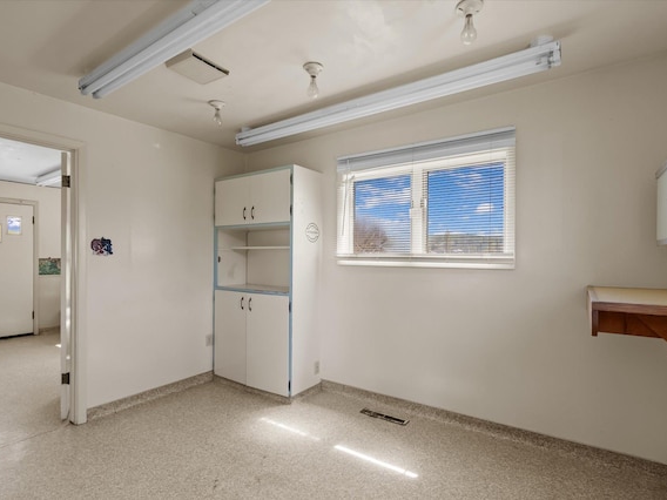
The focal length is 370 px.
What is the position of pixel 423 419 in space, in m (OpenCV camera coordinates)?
(0.75, 1.40, 3.00)

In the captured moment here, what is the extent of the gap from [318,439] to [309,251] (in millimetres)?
1634

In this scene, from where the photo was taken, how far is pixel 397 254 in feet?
10.7

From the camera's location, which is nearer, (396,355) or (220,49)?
(220,49)

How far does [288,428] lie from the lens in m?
2.91

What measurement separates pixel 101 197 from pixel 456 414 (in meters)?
3.46

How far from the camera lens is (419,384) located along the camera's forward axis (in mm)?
3090

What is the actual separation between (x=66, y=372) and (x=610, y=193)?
14.1ft

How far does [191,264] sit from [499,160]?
3.09 metres

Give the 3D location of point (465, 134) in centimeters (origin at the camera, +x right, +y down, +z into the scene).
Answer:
(104, -91, 285)

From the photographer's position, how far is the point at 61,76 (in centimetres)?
257

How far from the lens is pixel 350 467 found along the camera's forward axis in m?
2.37

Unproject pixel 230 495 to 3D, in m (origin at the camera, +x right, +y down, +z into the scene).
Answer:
(-0.58, 1.40, 2.11)

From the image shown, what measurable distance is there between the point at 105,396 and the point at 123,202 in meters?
1.68

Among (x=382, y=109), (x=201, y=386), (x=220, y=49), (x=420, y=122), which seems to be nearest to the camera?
(x=220, y=49)

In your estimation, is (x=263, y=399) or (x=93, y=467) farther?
(x=263, y=399)

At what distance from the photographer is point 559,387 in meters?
2.47

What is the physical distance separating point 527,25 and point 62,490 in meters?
3.68

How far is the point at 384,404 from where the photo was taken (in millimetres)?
3282

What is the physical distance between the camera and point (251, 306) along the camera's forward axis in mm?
3669

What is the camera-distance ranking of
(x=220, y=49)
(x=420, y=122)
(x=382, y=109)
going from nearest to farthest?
(x=220, y=49)
(x=382, y=109)
(x=420, y=122)

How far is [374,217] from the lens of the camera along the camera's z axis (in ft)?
11.2
